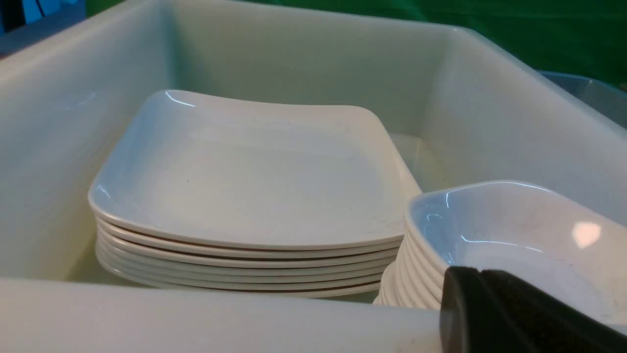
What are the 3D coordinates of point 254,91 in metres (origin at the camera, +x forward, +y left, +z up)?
(0.561, 0.077, 0.114)

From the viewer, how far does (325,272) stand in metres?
0.302

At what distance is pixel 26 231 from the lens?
0.262 m

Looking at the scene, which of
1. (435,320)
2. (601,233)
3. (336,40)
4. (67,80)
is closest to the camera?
(435,320)

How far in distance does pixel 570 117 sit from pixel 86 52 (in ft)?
1.146

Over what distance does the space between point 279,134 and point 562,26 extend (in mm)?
484

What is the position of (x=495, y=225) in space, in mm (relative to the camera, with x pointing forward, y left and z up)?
(236, -96, -23)

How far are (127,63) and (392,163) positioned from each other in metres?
0.254

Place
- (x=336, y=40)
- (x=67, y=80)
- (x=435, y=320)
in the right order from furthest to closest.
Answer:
(x=336, y=40) → (x=67, y=80) → (x=435, y=320)

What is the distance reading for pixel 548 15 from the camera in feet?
2.068

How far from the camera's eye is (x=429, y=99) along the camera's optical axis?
0.562 m

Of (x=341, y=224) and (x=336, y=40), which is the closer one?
(x=341, y=224)

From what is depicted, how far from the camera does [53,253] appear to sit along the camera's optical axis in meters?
0.291

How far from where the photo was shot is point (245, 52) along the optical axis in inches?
21.18

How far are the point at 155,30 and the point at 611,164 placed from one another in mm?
429

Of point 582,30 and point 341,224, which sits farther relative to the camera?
point 582,30

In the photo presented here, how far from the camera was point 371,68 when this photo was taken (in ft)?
1.803

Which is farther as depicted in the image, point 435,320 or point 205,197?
point 205,197

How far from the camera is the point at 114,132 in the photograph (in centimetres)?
37.7

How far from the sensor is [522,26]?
634 millimetres

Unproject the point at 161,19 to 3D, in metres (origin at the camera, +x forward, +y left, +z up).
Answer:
(0.496, 0.171, 0.182)

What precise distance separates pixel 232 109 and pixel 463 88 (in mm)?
245

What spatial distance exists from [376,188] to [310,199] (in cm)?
5.9
